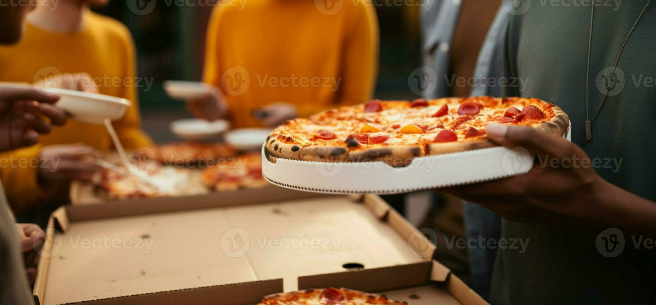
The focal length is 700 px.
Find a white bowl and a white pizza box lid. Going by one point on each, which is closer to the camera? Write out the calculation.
White bowl: pixel (91, 105), depth ≈ 110.9 cm
White pizza box lid: pixel (398, 177), depth ≈ 74.7 cm
Depths: 74.7 < 110.9
Closer: white pizza box lid
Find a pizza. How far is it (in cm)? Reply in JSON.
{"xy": [407, 128], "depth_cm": 85.7}
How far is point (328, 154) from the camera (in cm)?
76.8
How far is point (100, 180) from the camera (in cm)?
133.3
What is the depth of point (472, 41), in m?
1.365
